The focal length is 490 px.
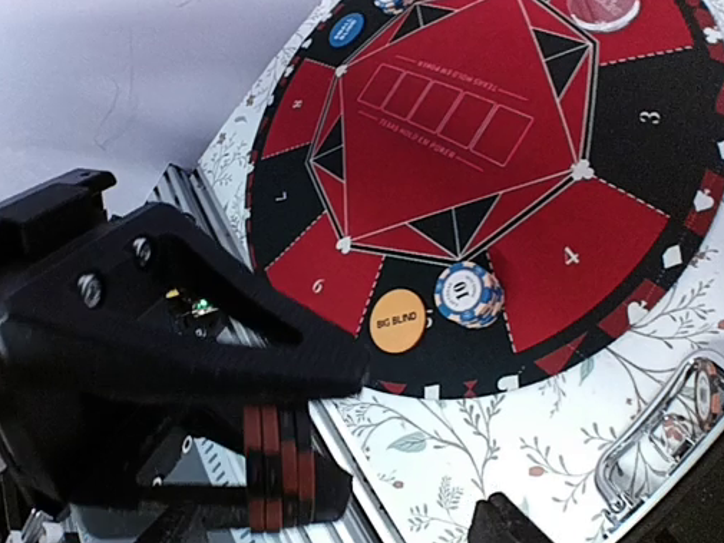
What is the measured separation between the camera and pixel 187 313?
516mm

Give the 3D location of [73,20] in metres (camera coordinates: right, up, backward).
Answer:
(-0.351, 0.313, -0.475)

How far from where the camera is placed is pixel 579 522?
0.827ft

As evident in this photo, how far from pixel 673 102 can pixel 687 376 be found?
0.18 m

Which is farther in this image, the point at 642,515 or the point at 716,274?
the point at 716,274

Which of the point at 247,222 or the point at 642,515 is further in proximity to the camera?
the point at 247,222

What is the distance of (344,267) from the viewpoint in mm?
417

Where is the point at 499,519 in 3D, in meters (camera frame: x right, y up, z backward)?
(0.027, -0.048, -0.084)

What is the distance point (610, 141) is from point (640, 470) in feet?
0.70

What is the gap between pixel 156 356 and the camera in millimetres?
90

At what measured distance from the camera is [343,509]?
0.393ft

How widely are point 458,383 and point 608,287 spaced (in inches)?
4.71

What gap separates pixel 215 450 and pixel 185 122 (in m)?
0.46

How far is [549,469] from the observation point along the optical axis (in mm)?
274

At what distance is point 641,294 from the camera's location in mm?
267

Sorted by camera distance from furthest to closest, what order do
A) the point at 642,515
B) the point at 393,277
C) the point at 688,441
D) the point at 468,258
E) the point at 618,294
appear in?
the point at 393,277 → the point at 468,258 → the point at 618,294 → the point at 688,441 → the point at 642,515

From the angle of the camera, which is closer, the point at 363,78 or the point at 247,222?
the point at 363,78

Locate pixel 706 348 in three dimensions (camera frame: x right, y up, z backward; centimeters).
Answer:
(19.6, -4.3, -22.9)

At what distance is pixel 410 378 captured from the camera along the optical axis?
13.78 inches

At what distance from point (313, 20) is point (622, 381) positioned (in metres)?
0.53

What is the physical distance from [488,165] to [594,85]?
4.10 inches

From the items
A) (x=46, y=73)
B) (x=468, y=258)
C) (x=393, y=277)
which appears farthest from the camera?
(x=46, y=73)

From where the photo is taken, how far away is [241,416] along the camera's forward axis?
145 mm
